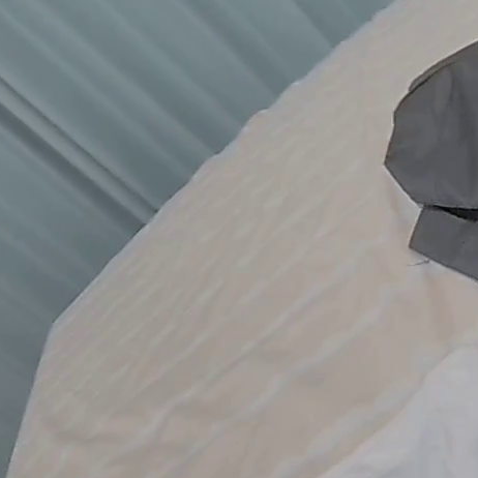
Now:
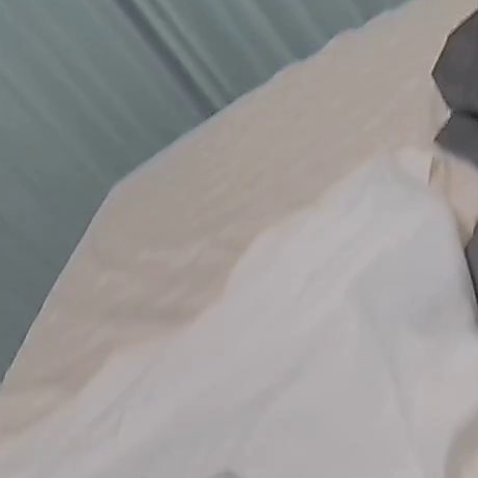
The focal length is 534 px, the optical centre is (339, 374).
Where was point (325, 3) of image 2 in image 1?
[230, 87]
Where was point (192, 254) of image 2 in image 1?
[154, 423]
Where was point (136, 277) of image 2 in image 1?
[96, 454]
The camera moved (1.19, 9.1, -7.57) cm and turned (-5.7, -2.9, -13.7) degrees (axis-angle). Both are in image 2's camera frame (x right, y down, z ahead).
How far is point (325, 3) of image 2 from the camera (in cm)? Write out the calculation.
In image 1: (230, 87)
Lens distortion: too large to triangulate
Estimated depth ≈ 115.9 cm
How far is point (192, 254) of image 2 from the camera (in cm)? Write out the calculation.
In image 1: (154, 423)
Lens distortion: too large to triangulate
Estimated depth ≈ 57.7 cm
